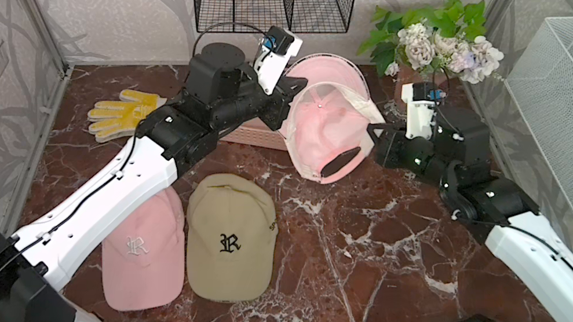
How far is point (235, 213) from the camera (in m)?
0.845
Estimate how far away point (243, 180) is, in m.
0.916
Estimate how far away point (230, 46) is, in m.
0.564
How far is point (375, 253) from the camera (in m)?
0.886
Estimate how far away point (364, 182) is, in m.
0.995
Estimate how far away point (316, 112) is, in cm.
86.1
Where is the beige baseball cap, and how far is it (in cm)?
(231, 223), 83.0 cm
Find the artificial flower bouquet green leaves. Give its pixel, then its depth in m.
(450, 37), 0.870 m
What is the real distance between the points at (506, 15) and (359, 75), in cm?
67.3
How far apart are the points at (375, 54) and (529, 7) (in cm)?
42.3
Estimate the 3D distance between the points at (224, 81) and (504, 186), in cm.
39.1
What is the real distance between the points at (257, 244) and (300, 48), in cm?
44.7
